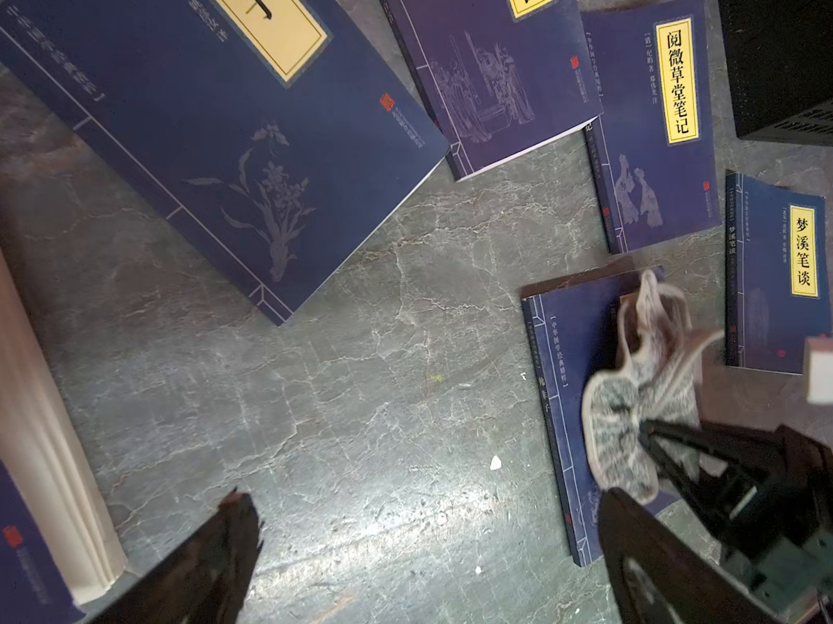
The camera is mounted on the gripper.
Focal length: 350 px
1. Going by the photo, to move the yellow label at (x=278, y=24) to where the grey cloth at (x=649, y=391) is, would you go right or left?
right
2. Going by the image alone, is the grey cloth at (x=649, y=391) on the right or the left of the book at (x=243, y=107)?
right
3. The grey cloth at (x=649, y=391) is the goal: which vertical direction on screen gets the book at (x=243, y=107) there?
down
